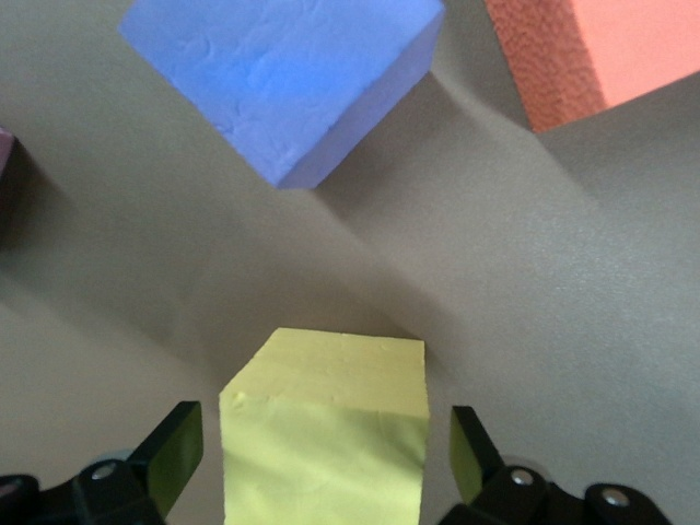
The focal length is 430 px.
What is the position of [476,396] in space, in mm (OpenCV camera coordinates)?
(53, 55, 181)

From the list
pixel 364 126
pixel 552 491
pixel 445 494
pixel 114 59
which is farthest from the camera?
pixel 445 494

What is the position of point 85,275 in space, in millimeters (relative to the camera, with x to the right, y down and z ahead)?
(-123, 4, 193)

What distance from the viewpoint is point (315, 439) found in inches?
4.99

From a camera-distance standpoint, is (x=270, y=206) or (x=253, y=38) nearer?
(x=253, y=38)

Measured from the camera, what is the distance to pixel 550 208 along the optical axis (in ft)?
0.531

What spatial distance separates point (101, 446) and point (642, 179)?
27.0 centimetres

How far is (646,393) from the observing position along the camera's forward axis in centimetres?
17.2

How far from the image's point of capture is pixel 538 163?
159 mm

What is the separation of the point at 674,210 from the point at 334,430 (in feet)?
0.481

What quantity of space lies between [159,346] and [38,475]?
0.107 m

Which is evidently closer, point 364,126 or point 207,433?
point 364,126

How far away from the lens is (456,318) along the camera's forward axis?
175mm

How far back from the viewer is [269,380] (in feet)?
0.455

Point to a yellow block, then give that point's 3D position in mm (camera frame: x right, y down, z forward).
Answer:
(325,433), at (-8, 50, 126)

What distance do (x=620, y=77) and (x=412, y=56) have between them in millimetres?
51

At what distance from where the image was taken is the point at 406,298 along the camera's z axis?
176mm

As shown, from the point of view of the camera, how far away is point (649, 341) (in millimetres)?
168
